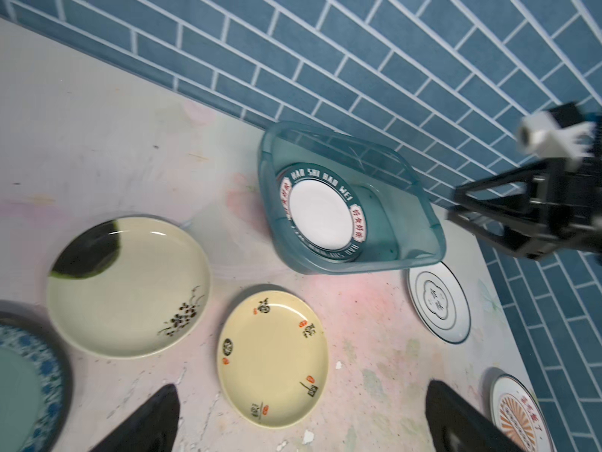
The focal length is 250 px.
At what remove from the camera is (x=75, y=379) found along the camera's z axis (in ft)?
0.75

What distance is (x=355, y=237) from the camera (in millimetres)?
458

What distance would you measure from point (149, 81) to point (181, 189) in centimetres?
20.2

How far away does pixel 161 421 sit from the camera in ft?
0.23

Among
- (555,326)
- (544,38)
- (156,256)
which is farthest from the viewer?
(555,326)

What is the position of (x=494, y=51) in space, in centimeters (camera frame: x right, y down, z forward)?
(32.8, -27.5, 44.4)

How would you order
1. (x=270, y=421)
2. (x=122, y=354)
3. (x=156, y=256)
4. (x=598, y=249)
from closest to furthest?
(x=598, y=249) < (x=122, y=354) < (x=270, y=421) < (x=156, y=256)

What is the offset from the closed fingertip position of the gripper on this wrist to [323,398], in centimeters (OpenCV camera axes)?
(3.0, 16.2, 23.6)

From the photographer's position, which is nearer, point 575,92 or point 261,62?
point 261,62

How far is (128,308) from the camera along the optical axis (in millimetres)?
273

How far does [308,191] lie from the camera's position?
46.8 centimetres

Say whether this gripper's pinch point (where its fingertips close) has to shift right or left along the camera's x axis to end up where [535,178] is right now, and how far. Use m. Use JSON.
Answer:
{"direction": "right", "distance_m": 0.200}

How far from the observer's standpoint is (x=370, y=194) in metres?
0.59

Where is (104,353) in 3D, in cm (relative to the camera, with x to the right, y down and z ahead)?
(-18.9, 11.6, 23.8)

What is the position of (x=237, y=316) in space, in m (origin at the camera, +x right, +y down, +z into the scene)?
(-0.079, 0.108, 0.314)

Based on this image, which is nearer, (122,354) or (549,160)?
(549,160)

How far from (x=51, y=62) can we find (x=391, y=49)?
509 millimetres

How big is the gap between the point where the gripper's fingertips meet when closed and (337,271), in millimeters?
242

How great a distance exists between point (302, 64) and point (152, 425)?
0.50 meters

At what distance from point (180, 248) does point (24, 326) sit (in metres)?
0.15

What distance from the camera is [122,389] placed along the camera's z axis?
24.0 cm

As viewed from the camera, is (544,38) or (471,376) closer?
(544,38)

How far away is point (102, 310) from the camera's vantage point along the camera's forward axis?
260 millimetres

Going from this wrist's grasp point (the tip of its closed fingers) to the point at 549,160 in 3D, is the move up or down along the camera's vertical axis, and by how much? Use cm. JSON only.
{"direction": "up", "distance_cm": 10.7}

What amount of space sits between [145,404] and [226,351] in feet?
0.79

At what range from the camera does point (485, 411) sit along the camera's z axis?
18.04 inches

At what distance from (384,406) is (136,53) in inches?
25.63
